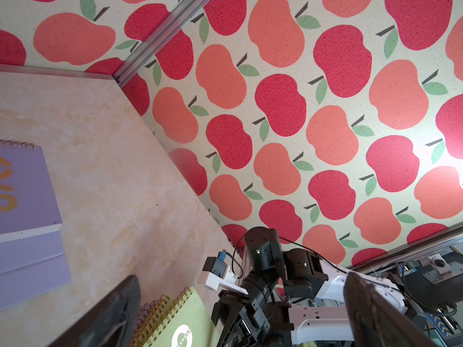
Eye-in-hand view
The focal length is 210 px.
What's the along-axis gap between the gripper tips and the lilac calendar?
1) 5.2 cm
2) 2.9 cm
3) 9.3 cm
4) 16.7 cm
4)
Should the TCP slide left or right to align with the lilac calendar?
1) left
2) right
1)
